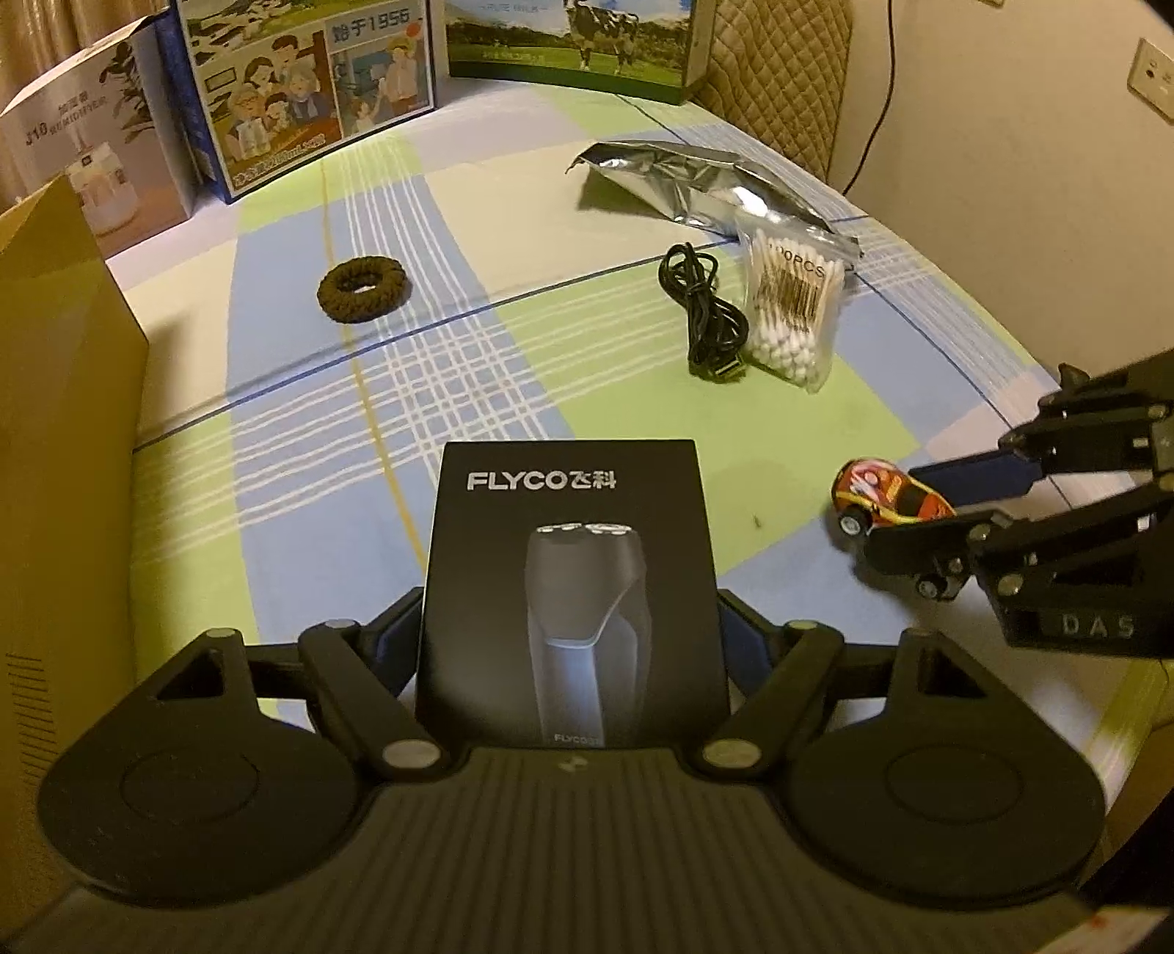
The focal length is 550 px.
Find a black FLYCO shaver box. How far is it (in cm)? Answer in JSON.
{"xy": [572, 588], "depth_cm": 13.7}
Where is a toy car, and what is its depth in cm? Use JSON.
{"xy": [874, 492], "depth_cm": 17.0}
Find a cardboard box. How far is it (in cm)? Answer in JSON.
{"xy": [144, 183], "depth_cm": 29.2}
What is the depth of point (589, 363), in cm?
25.0
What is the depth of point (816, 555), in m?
0.196
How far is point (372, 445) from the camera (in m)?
0.222
